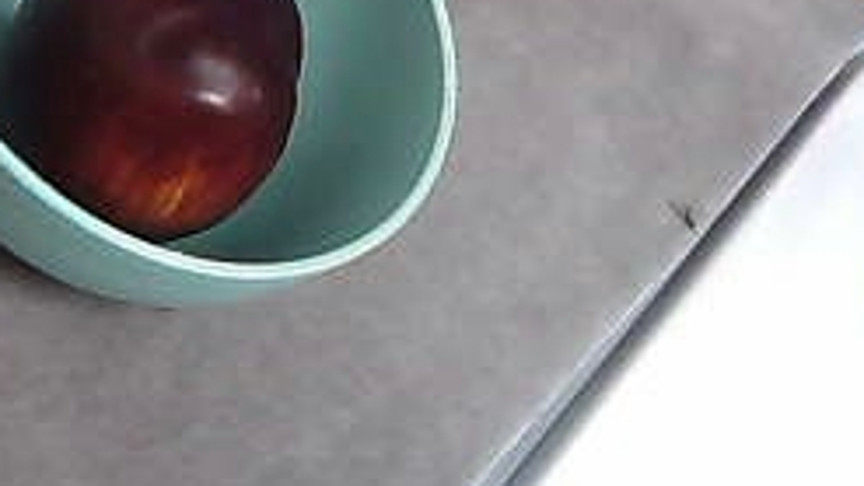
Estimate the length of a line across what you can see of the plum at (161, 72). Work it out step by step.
Real size ≈ 5.4 cm
Edge pixels: (32, 38), (296, 108)
Size in the image = √((296 - 32)² + (108 - 38)²) = 273 px
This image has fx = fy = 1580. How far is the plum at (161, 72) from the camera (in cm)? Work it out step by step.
Distance = focal length × real size / size in the image = 1580 × 5.4 / 273 = 31.3 cm
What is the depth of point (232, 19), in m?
0.304
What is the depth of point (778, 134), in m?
0.463
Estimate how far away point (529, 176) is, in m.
0.412
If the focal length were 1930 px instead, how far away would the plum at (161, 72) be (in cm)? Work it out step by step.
Distance = focal length × real size / size in the image = 1930 × 5.4 / 273 = 38.2 cm
